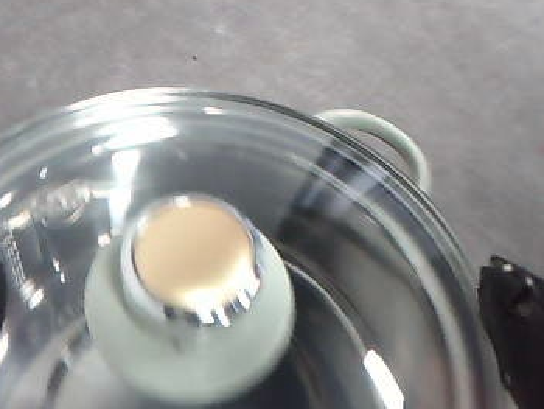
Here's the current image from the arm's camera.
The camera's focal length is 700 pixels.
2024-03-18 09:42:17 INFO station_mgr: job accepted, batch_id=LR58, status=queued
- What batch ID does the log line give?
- The batch ID in the log line is LR58.
- Range to the lid at [359, 232]? Roughly is fine.
- approx. 340 millimetres
- Depth to the surface at [257, 360], please. Roughly is fine.
- approx. 243 millimetres
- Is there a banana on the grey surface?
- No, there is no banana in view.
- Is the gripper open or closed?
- It looks open.
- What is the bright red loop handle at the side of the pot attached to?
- The loop handle is pale green, not bright red, and it is attached to the side of the pot.
- What is the depth value of the knob at [187, 294]? Roughly is fine.
- approx. 224 millimetres
- Calculate the distance from the surface at [47, 400] to the lid at [359, 232]. Roughly is fine.
- approx. 156 millimetres
